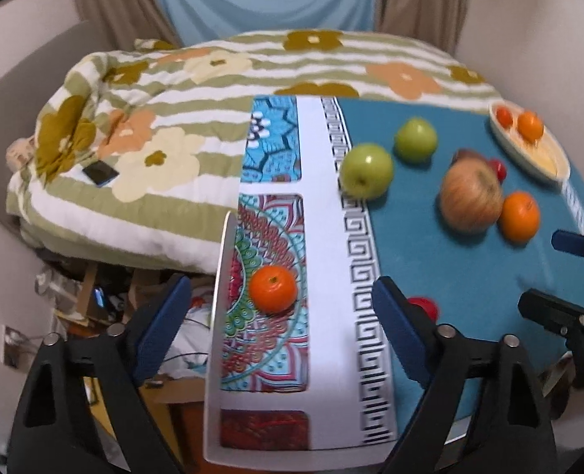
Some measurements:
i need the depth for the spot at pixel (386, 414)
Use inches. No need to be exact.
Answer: 6 in
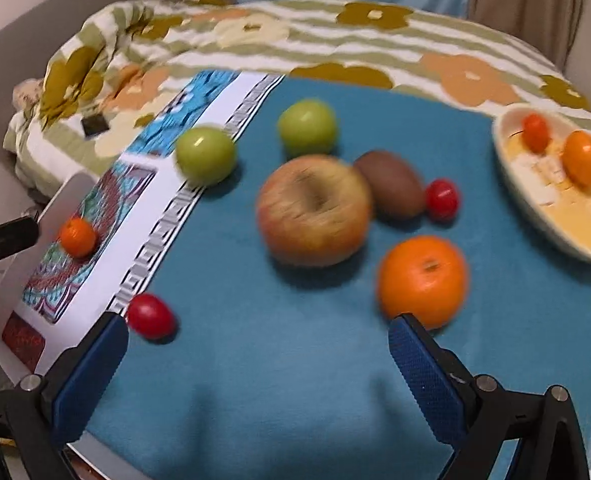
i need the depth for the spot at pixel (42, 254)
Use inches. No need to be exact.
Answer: 9 in
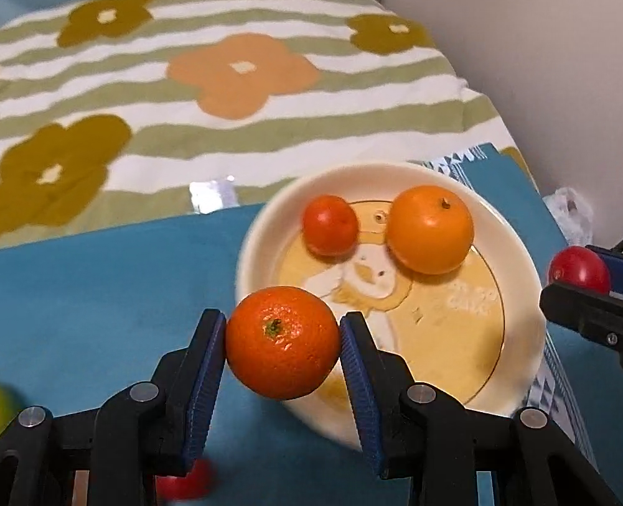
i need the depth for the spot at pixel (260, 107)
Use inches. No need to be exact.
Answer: 25 in
